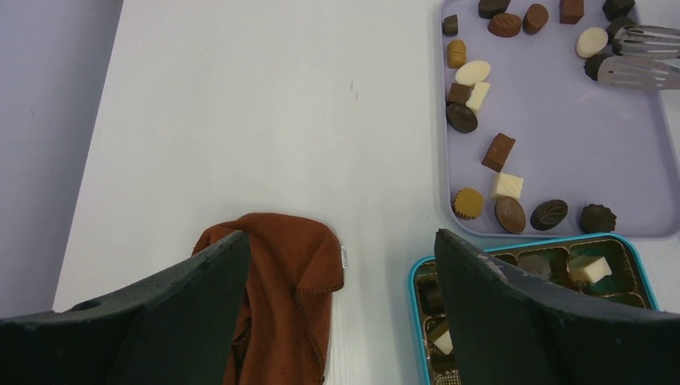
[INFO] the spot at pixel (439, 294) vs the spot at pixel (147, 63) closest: The spot at pixel (439, 294)
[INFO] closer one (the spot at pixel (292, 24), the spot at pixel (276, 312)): The spot at pixel (276, 312)
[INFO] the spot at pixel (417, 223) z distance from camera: 35.3 cm
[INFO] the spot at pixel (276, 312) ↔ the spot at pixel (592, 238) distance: 27.4 cm
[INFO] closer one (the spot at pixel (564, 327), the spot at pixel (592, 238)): The spot at pixel (564, 327)
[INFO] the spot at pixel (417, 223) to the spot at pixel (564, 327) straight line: 29.3 cm
